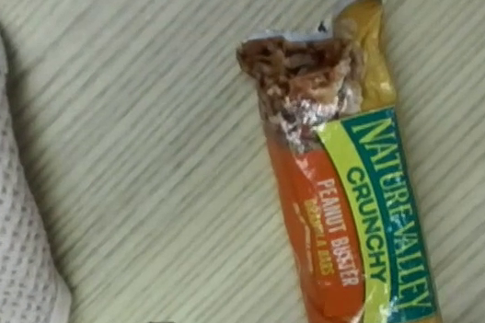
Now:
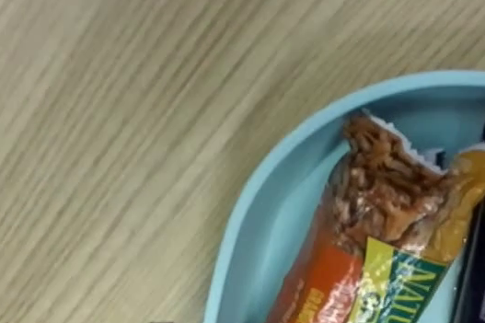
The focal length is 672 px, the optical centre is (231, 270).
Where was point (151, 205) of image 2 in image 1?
out of view
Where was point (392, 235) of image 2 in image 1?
moved
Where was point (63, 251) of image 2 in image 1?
out of view
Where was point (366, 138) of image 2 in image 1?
moved
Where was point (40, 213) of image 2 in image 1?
out of view
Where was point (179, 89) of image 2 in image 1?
out of view
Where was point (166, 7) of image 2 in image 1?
out of view
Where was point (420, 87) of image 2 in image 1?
out of view
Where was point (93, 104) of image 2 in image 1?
out of view
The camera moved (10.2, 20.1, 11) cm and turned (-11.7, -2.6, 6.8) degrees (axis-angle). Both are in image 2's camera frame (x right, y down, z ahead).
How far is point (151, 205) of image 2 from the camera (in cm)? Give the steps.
Same point in image 1: out of view, so can't triangulate
Estimated depth ≈ 22.2 cm
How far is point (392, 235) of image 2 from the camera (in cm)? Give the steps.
Same point in image 1: it moved, so can't triangulate
Estimated depth ≈ 18.8 cm
